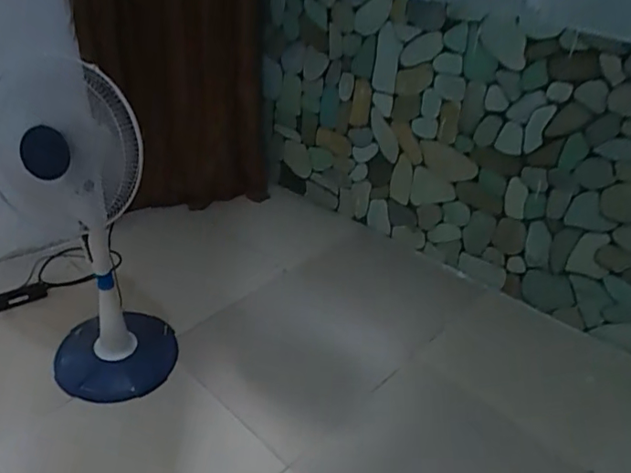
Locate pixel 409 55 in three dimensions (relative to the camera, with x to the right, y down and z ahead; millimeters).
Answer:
(374, -727, 2301)

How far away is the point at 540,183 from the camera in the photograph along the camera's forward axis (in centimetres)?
214.0

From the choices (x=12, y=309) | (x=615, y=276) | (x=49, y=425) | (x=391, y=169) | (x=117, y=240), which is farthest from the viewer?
(x=391, y=169)

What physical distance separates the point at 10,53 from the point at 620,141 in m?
1.835

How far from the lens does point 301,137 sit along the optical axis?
267.2 centimetres

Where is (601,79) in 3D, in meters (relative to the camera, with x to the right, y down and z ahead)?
(0.929, -0.511, 1.920)

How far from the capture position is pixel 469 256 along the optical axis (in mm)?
2456

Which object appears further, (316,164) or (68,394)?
(316,164)

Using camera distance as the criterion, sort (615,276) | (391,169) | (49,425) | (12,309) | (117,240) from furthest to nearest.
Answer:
(391,169)
(117,240)
(615,276)
(12,309)
(49,425)

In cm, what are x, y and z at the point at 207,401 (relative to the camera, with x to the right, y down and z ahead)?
(-33.3, 50.9, 172.4)

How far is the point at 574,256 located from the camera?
2168mm

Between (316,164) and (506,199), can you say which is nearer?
(506,199)

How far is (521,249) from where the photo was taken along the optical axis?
2302mm

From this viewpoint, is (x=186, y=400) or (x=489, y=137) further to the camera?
(x=489, y=137)

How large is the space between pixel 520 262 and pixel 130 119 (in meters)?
1.691

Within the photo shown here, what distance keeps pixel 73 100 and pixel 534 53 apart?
166.3 cm

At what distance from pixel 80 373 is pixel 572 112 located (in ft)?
6.008

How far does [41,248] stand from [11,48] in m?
1.074

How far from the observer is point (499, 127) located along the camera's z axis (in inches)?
87.71

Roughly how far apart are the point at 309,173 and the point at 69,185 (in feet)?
4.974

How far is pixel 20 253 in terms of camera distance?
2.123 meters

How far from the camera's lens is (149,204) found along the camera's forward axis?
2391mm

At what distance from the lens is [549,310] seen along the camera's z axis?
2283mm
